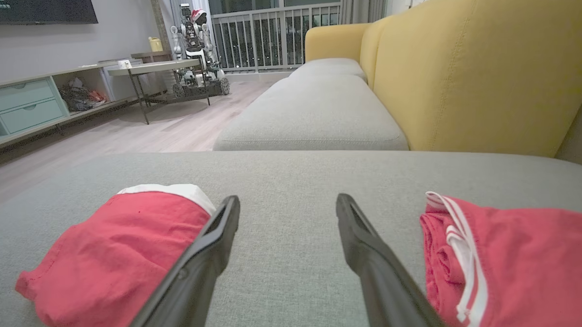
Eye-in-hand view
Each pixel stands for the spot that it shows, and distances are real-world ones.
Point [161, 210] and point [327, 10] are 4073 mm apart.
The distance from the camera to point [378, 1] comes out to 3234 mm.
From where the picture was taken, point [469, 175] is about 358 mm away.
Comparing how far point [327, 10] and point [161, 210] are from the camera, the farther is point [327, 10].
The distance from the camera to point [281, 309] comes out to 191 mm.
